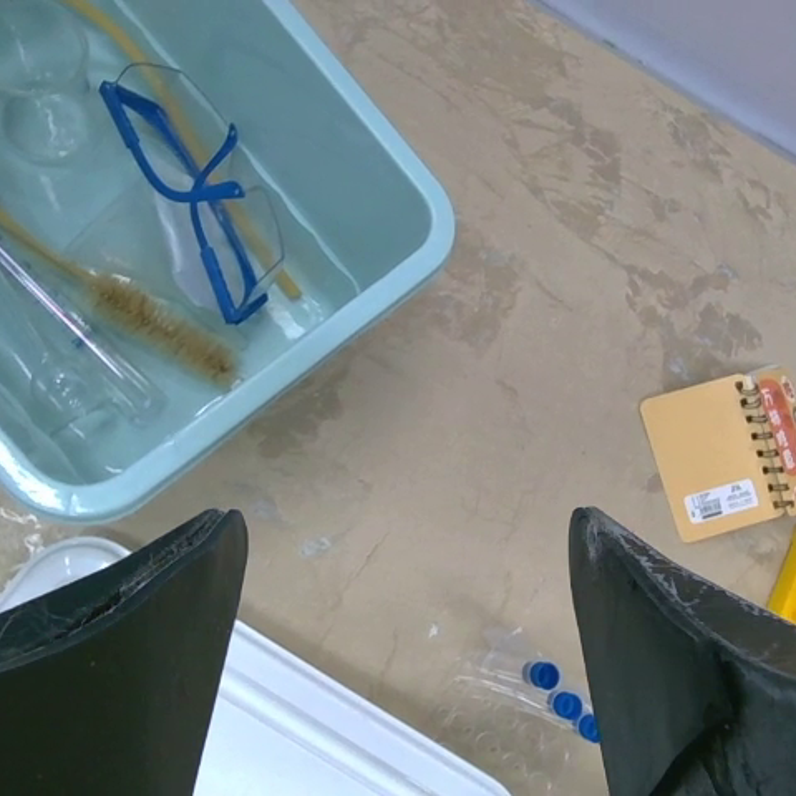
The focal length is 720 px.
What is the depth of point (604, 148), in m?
0.555
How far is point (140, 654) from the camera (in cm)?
9.5
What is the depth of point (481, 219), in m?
0.501
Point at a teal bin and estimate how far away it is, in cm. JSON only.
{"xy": [360, 219], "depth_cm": 36.9}
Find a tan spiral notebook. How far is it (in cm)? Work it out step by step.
Location: (740, 468)
Edges: (716, 381), (756, 521)
Size in the image = √((756 − 716)² + (521 − 381)²) = 146 px
True size ≈ 10.2 cm
Distance = focal length × true size ÷ size in the image = 720 × 10.2 ÷ 146 = 50.3 cm
